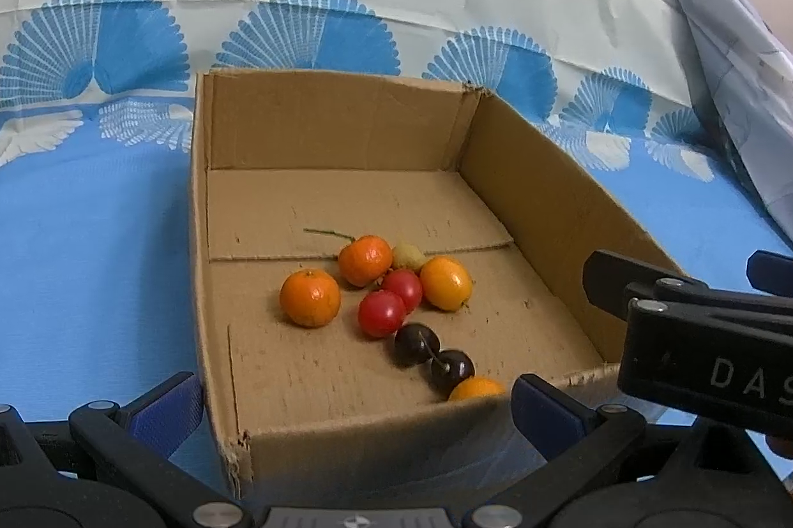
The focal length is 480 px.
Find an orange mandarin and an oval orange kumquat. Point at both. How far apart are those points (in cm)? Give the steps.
Orange mandarin: pixel (310, 297), depth ≈ 30.2 cm
Oval orange kumquat: pixel (447, 284), depth ≈ 33.6 cm
Offset across the image ≈ 9.4 cm
Depth offset = 33.6 - 30.2 = 3.4 cm
Total distance = sqrt(offset across the image^2 + depth offset^2) = sqrt(9.4^2 + 3.4^2) = 10.0 cm
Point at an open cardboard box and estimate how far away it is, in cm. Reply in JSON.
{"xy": [534, 194], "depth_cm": 39.9}
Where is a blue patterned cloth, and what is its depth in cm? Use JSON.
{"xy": [54, 251], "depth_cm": 35.5}
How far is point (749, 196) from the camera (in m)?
0.767
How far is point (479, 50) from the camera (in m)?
0.677
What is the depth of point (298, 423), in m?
0.259
